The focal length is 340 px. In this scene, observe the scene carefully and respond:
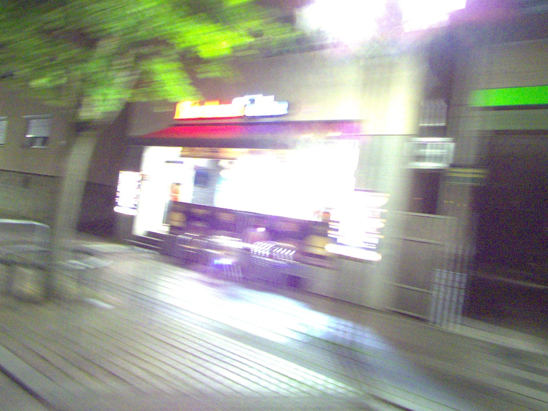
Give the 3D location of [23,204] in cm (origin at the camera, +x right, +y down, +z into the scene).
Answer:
(-1020, -5, 1367)

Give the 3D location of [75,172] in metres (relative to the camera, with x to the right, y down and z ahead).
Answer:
(-2.58, -0.42, 4.38)

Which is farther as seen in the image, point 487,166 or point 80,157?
point 487,166

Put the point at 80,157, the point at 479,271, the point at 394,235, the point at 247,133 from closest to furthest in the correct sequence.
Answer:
the point at 80,157, the point at 394,235, the point at 247,133, the point at 479,271

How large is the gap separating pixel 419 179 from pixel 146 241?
7.64 meters

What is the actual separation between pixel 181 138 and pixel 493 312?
26.8 feet

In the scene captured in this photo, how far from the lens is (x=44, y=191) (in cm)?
1297

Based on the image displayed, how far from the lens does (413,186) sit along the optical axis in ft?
24.8

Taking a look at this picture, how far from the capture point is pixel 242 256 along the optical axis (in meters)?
7.65

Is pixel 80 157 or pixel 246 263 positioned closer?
pixel 80 157

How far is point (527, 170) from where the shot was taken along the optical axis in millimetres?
7599

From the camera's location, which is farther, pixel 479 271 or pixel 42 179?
pixel 479 271

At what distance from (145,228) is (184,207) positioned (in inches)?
74.9

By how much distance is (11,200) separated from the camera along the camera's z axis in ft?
46.7

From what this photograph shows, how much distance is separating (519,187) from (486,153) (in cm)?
405

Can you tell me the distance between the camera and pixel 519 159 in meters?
6.88

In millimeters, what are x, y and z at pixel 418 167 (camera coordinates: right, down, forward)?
(2890, -726, 6839)

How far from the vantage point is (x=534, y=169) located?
7.48m

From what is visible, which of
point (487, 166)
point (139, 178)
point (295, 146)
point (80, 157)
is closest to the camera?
point (80, 157)

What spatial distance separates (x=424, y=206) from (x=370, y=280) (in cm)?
391

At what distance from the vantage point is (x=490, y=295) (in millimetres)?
10625

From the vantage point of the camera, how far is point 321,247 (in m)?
7.14

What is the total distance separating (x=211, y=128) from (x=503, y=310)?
8396 mm
